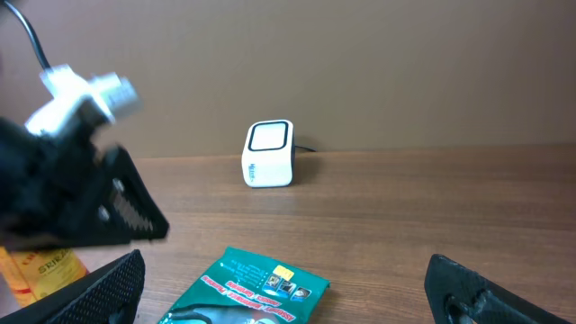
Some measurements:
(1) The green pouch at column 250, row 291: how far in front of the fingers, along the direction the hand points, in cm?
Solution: 14.6 centimetres
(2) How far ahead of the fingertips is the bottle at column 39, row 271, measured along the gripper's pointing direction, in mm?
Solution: 129 millimetres
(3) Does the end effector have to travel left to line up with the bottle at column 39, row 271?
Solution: Yes
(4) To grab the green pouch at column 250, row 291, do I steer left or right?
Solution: Left
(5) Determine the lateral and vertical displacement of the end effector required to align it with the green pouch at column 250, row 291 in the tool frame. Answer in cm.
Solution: Left: 3.7 centimetres / down: 17.6 centimetres
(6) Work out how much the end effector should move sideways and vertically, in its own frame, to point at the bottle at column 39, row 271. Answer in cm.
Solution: Left: 23.0 centimetres / down: 13.5 centimetres
